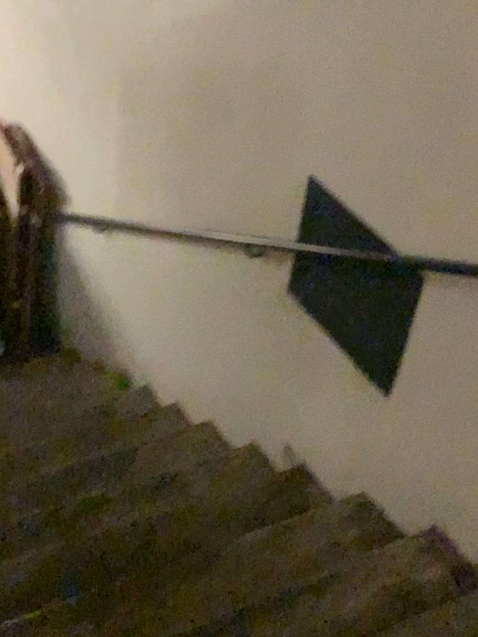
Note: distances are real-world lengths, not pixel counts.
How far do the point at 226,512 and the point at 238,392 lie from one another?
2.36ft

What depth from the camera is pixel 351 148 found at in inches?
105

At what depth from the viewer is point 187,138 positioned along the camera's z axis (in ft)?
11.7

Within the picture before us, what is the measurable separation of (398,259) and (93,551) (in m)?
1.28

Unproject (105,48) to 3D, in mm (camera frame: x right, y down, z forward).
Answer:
(-597, -1211, 4085)

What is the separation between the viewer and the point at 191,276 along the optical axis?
3.86 m

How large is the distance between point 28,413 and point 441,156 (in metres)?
2.56

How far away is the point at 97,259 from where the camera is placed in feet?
15.6

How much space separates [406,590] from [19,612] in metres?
1.06

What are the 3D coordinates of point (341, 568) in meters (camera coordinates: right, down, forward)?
(0.29, 0.70, 2.57)

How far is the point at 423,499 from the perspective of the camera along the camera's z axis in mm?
2755

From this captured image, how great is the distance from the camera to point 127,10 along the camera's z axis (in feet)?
12.4

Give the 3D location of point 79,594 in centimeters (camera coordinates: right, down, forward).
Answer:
(-44, 77, 261)

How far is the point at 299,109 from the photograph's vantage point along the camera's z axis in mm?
2845

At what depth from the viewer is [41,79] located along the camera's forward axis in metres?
4.94

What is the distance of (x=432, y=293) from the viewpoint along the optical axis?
2504mm
